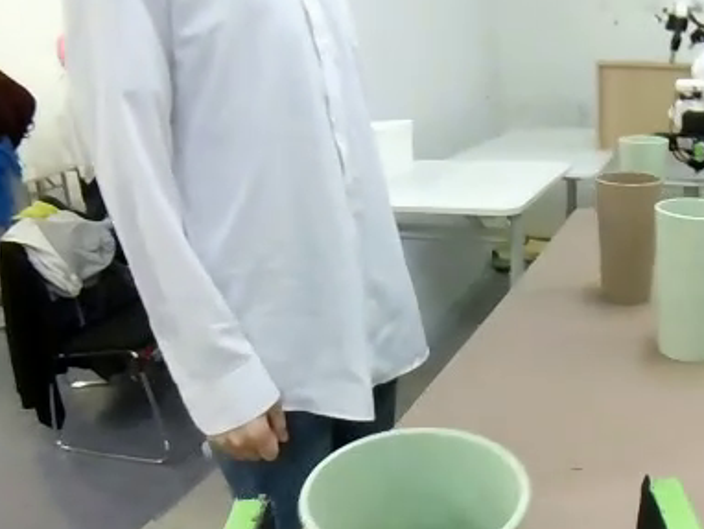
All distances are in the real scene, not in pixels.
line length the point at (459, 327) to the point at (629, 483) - 2.499 m.
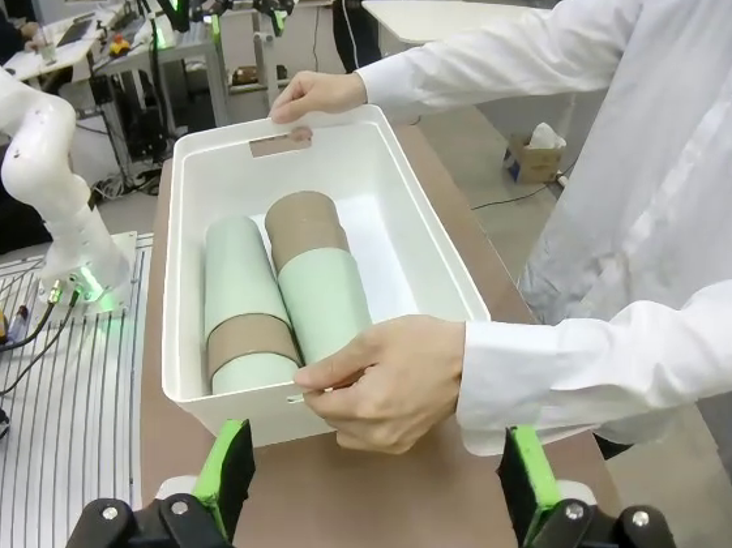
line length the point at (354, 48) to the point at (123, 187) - 1.452 m.
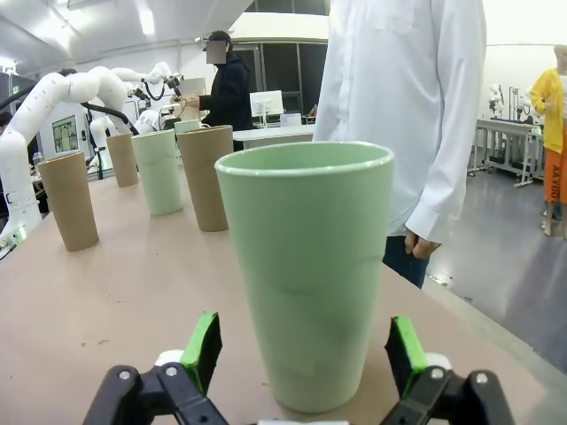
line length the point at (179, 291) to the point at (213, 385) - 0.148 m.
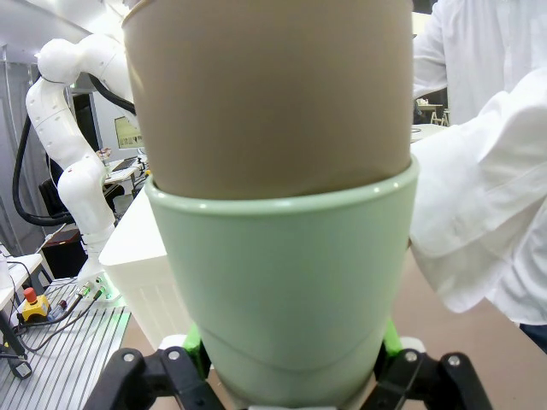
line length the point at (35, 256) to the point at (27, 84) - 4.323 m.
